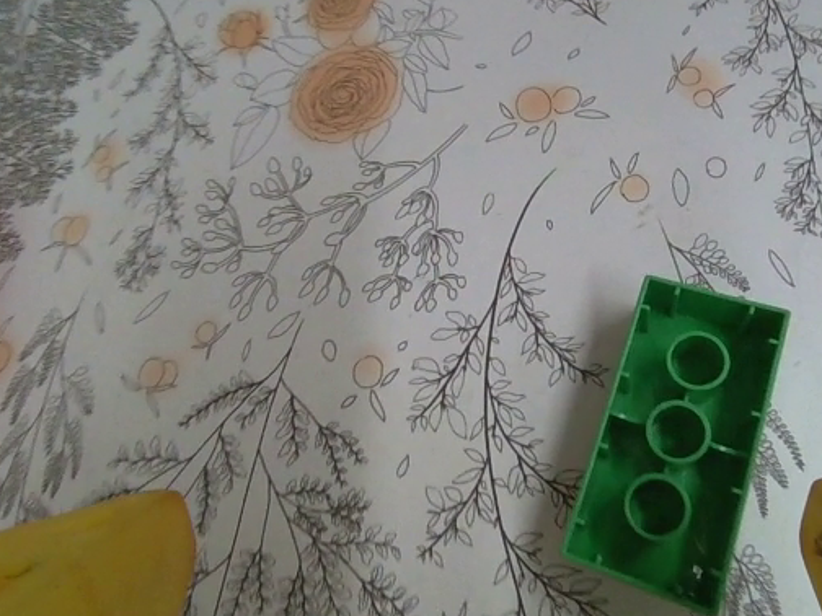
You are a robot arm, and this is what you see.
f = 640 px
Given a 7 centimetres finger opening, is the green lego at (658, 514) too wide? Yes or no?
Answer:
No.
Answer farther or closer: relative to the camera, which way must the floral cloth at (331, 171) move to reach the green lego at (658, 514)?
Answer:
closer
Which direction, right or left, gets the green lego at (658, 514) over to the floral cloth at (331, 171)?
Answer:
left
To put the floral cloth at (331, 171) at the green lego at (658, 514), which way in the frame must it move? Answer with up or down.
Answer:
down
